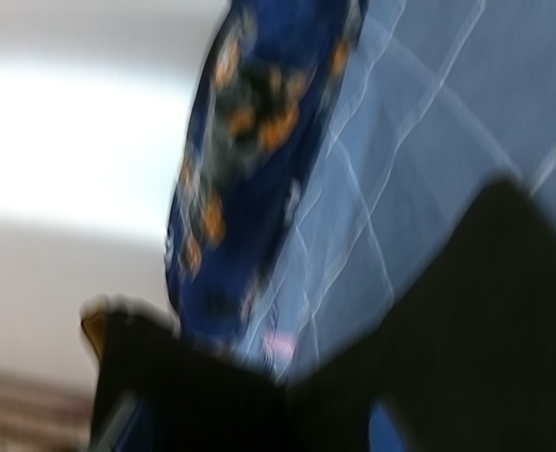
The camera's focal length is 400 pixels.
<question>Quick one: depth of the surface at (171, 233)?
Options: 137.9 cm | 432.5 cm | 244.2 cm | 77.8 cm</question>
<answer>77.8 cm</answer>
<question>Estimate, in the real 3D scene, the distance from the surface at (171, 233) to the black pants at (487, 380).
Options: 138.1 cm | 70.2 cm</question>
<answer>70.2 cm</answer>
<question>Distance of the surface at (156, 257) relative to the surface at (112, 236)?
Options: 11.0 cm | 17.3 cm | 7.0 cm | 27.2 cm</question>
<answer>11.0 cm</answer>
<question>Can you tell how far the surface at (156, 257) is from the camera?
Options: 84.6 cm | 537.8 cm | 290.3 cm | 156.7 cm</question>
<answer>84.6 cm</answer>
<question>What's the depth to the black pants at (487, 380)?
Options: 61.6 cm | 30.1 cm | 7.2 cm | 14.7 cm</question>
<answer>14.7 cm</answer>
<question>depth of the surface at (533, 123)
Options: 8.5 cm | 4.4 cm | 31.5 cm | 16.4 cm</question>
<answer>16.4 cm</answer>
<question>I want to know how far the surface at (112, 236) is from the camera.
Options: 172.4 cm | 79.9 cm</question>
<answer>79.9 cm</answer>
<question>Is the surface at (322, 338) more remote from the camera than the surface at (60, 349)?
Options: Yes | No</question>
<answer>No</answer>
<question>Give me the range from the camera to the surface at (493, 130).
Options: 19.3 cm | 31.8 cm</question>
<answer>19.3 cm</answer>
